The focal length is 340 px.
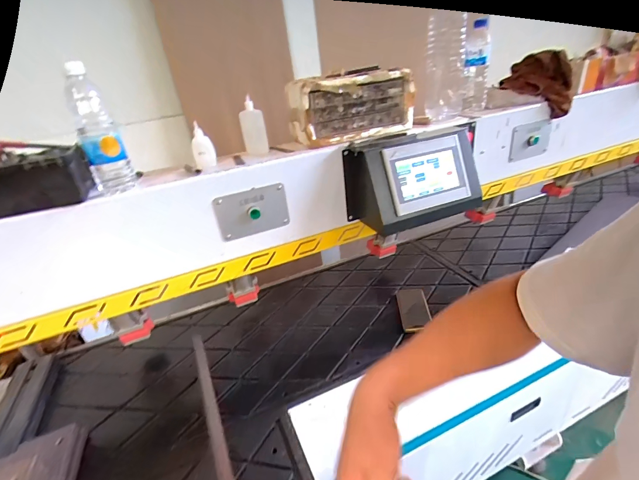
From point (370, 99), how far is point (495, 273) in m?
0.657

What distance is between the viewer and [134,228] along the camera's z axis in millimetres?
670

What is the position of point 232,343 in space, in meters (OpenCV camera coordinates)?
(-0.239, 0.286, 0.927)

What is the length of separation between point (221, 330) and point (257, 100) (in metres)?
1.547

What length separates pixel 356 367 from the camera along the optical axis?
0.786 metres

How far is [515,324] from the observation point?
41.1cm

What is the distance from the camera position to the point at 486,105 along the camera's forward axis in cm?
94.4

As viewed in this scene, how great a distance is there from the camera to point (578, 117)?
101.9 centimetres

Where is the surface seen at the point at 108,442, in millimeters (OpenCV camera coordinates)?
(-437, 419, 698)

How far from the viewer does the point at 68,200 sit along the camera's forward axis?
0.592m

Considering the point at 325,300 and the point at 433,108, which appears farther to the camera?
the point at 325,300

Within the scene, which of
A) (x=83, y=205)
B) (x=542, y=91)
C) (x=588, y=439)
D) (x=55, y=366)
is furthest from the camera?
(x=588, y=439)

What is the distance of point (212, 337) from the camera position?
3.053 ft

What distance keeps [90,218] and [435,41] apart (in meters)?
0.906

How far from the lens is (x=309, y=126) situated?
734 millimetres

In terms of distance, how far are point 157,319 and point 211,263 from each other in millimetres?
665

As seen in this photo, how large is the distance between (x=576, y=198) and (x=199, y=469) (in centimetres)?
165.8

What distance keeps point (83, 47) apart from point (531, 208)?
77.67 inches

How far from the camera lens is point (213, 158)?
0.729m

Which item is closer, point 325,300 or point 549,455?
point 325,300

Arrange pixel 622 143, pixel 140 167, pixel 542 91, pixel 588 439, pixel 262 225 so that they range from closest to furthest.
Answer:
pixel 262 225
pixel 542 91
pixel 622 143
pixel 588 439
pixel 140 167

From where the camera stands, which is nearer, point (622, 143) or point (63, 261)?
point (63, 261)

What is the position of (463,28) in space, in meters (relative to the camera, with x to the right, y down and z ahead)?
(0.343, -0.502, 0.802)
